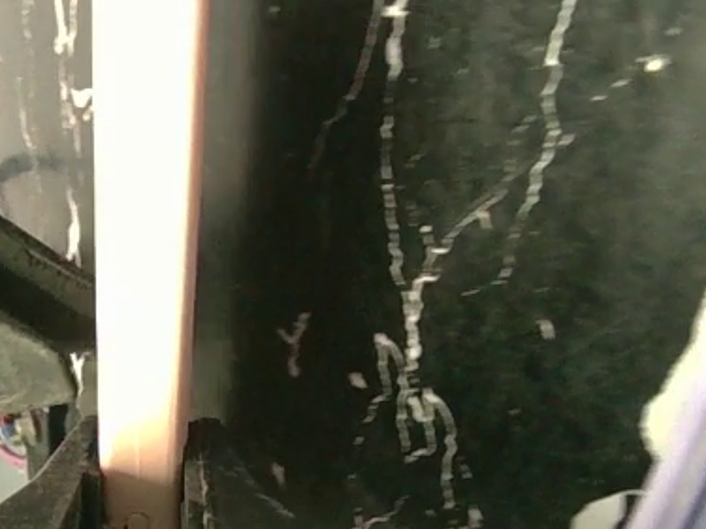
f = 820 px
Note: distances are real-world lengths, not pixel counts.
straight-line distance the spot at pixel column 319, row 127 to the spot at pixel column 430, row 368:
1.7 inches.
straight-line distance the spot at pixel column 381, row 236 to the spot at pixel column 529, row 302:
1.2 inches.
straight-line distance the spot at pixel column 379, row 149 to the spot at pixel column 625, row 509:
2.4 inches.
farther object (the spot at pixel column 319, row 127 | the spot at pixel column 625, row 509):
The spot at pixel column 319, row 127.
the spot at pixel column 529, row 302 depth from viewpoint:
4.3 inches.
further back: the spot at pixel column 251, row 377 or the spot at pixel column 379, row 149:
The spot at pixel column 251, row 377.
